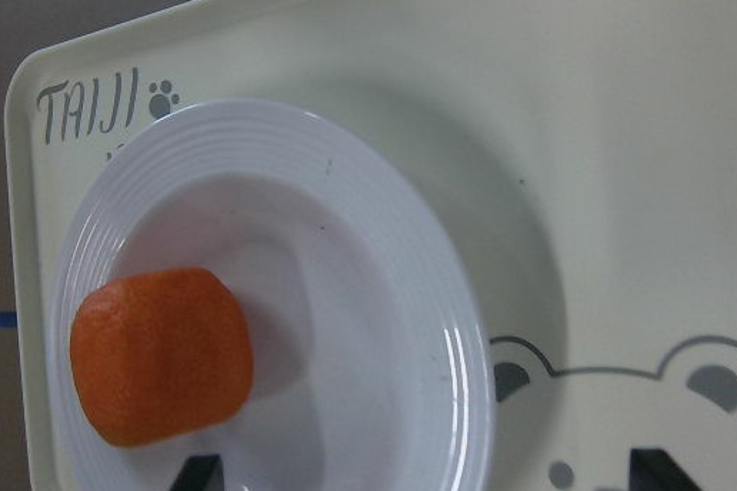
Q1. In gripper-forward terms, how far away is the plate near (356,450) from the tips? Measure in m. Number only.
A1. 0.114

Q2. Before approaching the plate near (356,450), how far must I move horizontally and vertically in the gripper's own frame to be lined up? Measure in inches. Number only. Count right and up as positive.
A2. -0.8, -2.0

